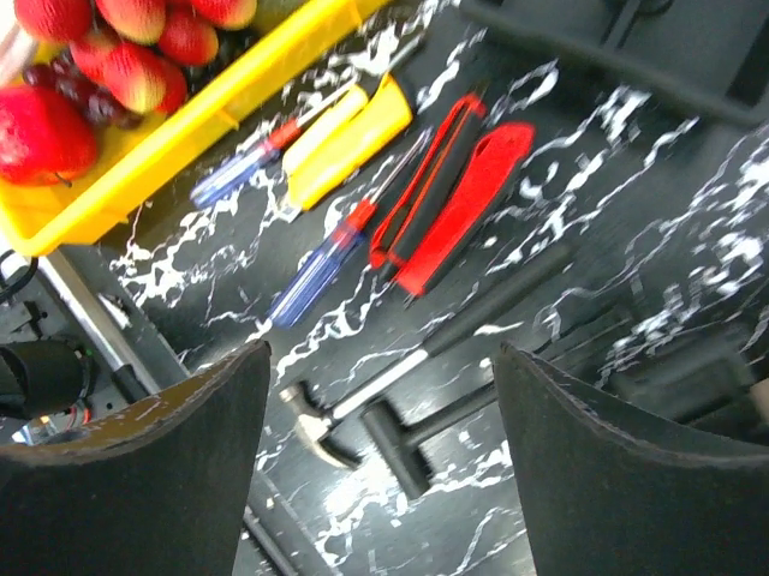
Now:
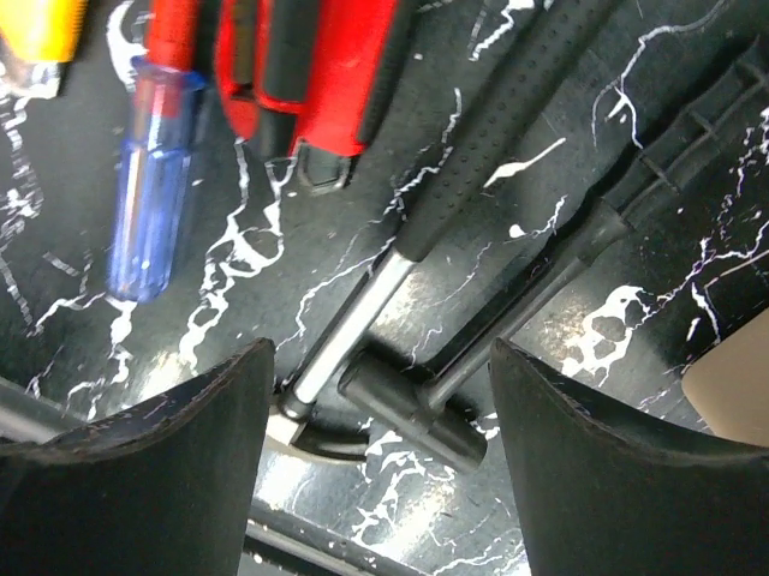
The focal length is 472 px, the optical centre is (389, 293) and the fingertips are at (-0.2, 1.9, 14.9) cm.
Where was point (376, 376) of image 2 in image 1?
[383, 414]
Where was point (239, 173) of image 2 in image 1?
[358, 283]
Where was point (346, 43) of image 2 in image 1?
[434, 245]
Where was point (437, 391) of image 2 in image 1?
[414, 438]
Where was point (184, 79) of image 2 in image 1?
[355, 234]
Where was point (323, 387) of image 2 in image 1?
[350, 413]
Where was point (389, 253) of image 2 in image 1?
[416, 350]
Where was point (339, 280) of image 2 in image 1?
[384, 356]
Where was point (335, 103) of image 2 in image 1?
[419, 268]
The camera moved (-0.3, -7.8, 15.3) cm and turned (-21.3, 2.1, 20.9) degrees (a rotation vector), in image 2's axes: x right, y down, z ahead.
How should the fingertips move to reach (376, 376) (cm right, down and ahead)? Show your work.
In image 1: (383, 414)
Lens distortion: small
Corrected for the turn = (383, 414) rotated by (21.3, -2.1, -20.9) degrees = (377, 237)
Parallax in y = 237 - 376 = -139 px
Pixels from centre = 237 - 293 = -56 px
Depth = (focal length * move down - pixels from centre * move ahead) / parallax = (472 * (-7.8) - (-56) * 15.3) / (-139) = (-3681.6 - (-856.8)) / (-139) = -2824.8 / (-139) = 20.3 cm
Right of the camera = (x - centre x) * depth / focal length = (376 - 389) * 20.3 / 472 = -0.6 cm
Down from the camera = (y - centre y) * depth / focal length = (376 - 293) * 20.3 / 472 = 3.6 cm
From the fingertips = (right, down, depth) - fingertips = (-0.6, 3.6, 20.3) - (-0.2, 1.9, 14.9) = (-0.4, 1.7, 5.4) cm
Between the fingers? no
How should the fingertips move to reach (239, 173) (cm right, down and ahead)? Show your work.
In image 1: (358, 283)
Lens distortion: small
Corrected for the turn = (358, 283) rotated by (21.3, -2.1, -20.9) degrees = (302, 118)
Parallax in x = 302 - 239 = 63 px
Pixels from centre = 302 - 389 = -87 px
Depth = (focal length * move right - pixels from centre * move ahead) / parallax = (472 * (-0.3) - (-87) * 15.3) / 63 = (-141.6 - (-1331.1)) / 63 = 1189.5 / 63 = 18.9 cm
Right of the camera = (x - centre x) * depth / focal length = (239 - 389) * 18.9 / 472 = -6.0 cm
Down from the camera = (y - centre y) * depth / focal length = (173 - 293) * 18.9 / 472 = -4.8 cm
From the fingertips = (right, down, depth) - fingertips = (-6.0, -4.8, 18.9) - (-0.2, 1.9, 14.9) = (-5.8, -6.7, 4.0) cm
Between the fingers? no
